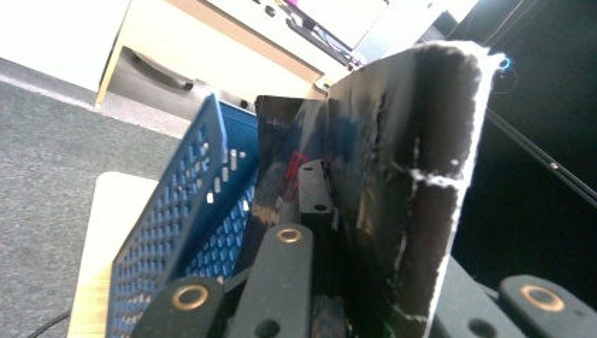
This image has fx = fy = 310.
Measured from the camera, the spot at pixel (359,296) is 0.065 metres away.
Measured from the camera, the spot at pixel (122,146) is 1.377 metres away.
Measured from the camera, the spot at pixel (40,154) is 1.121 metres away.
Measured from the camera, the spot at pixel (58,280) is 0.885 metres away.
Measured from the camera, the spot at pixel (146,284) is 0.272 metres away.
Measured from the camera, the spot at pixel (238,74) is 1.605 metres away.
